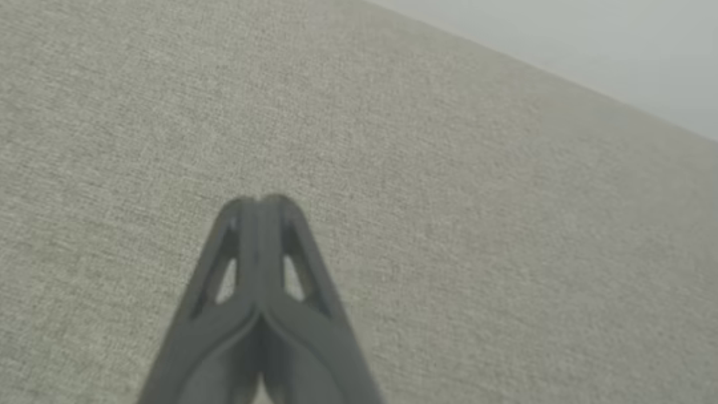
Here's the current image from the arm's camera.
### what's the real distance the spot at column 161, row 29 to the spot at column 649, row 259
11 inches

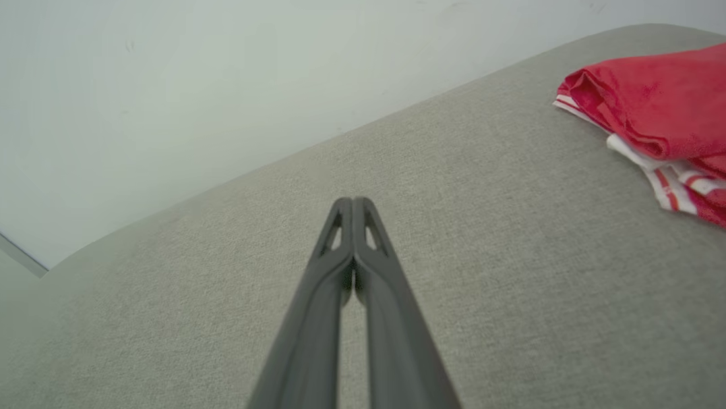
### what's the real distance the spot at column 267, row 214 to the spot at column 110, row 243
15 inches

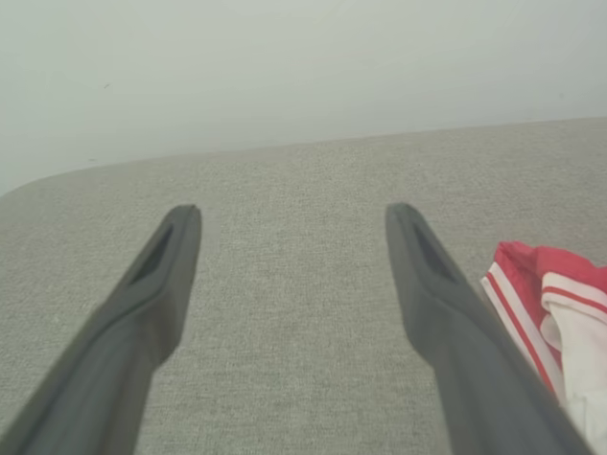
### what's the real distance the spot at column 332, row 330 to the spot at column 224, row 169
10 inches

